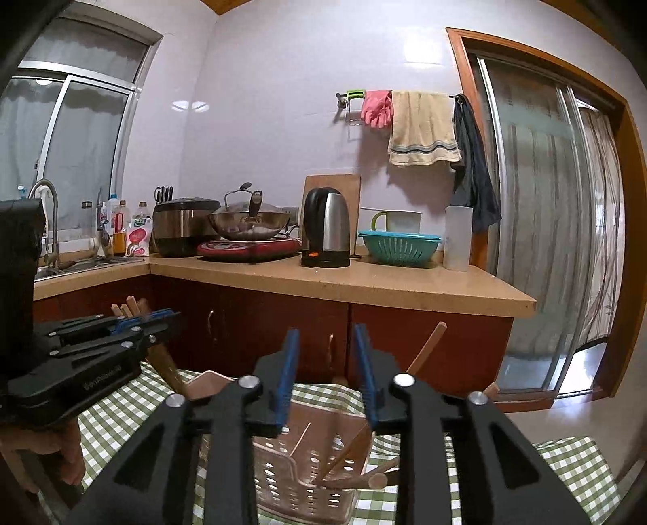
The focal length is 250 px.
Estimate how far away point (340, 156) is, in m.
1.020
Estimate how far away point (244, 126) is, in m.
1.146
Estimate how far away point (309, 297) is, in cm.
52.5
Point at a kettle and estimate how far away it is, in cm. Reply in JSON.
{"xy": [326, 230], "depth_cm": 67.5}
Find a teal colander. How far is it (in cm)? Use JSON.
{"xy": [394, 248], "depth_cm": 74.9}
